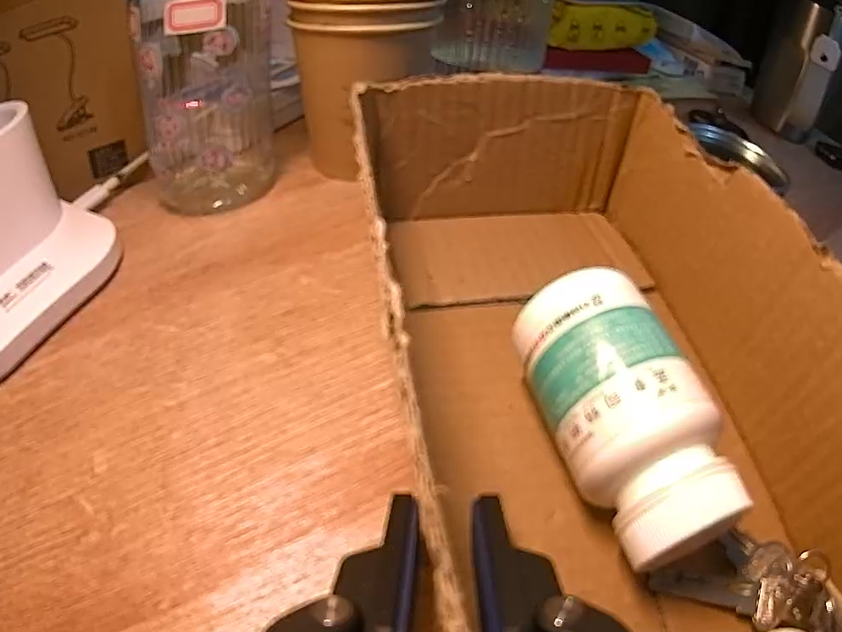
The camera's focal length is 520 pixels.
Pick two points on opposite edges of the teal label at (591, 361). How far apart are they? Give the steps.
Actual size ~ 3.8 cm
Edges: (534, 394), (659, 323)
Size in the image = sqrt((659 - 534)**2 + (394 - 323)**2) = 144 px
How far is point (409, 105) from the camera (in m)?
0.177
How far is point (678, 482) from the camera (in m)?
0.107
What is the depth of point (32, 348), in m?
0.155
